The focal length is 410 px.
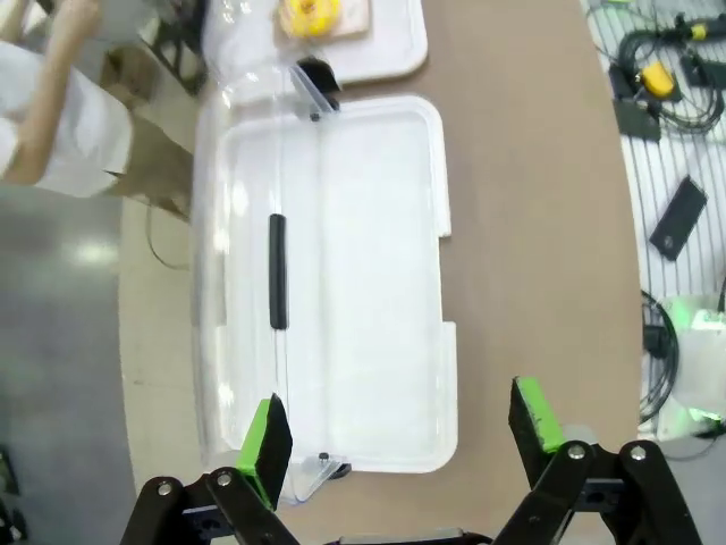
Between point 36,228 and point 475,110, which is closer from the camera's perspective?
point 475,110

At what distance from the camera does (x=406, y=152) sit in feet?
1.62

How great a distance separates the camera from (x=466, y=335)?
1.568ft

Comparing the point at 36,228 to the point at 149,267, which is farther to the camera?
the point at 36,228

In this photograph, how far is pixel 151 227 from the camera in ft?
5.36

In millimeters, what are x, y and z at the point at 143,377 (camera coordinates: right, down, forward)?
(-954, 436, 1595)

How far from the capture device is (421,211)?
48.9 centimetres

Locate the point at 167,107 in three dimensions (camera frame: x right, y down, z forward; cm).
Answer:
(-89.8, -78.9, 164.9)

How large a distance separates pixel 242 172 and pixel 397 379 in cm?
29.6

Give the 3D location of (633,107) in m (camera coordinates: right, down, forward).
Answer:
(0.472, -0.295, 0.560)

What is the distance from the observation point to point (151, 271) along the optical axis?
5.300 ft

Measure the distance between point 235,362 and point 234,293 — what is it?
6.1 centimetres

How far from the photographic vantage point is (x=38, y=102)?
46.2cm

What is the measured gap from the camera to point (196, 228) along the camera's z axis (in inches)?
15.33

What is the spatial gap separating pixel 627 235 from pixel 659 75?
0.37m

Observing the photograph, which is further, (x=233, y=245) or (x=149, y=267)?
(x=149, y=267)

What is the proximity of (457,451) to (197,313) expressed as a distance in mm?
343

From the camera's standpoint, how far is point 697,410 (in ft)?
1.55

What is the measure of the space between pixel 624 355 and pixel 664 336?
169 millimetres

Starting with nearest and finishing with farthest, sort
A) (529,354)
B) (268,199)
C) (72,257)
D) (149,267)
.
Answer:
1. (268,199)
2. (529,354)
3. (149,267)
4. (72,257)

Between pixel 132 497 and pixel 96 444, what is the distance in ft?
1.07

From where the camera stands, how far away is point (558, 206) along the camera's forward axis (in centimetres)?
46.3

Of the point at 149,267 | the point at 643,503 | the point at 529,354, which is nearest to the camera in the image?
the point at 643,503
